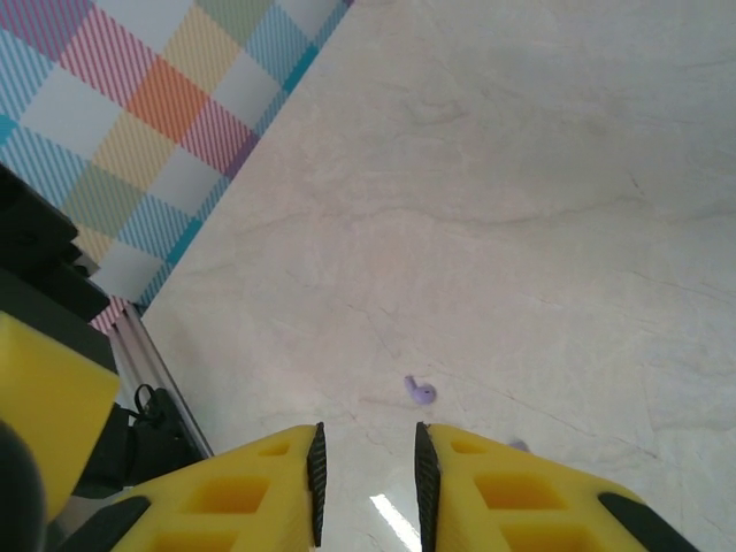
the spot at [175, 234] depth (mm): 747
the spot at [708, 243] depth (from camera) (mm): 308
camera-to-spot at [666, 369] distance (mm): 296
